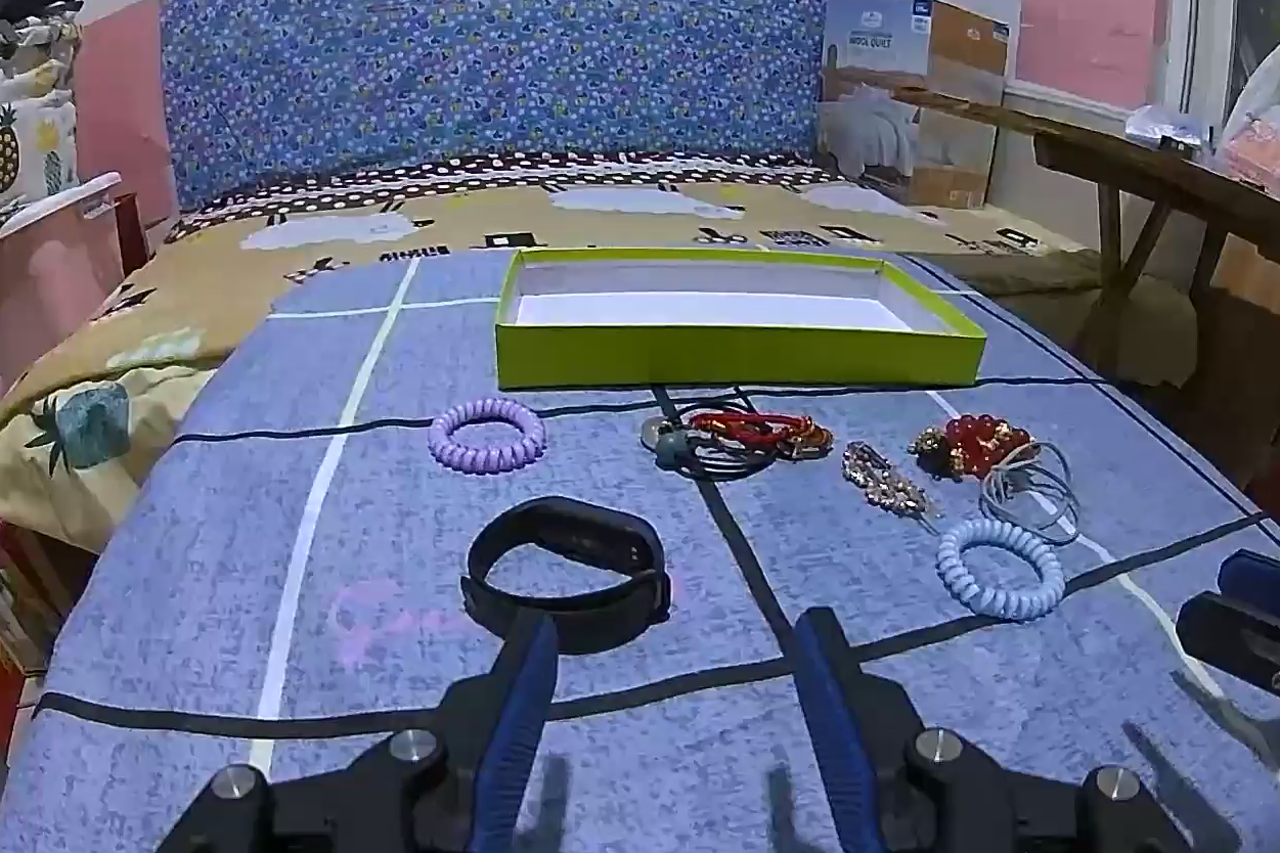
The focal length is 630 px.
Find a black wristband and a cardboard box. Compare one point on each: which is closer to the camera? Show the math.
Black wristband: pixel (592, 535), depth ≈ 21.0 cm
Cardboard box: pixel (923, 156), depth ≈ 125.5 cm
Compare the depths: 21.0 < 125.5
Closer to the camera: black wristband
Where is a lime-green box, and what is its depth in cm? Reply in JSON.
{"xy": [792, 304], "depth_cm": 44.2}
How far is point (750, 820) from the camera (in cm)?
13.4
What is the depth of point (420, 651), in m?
0.171
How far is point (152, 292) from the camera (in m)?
0.636
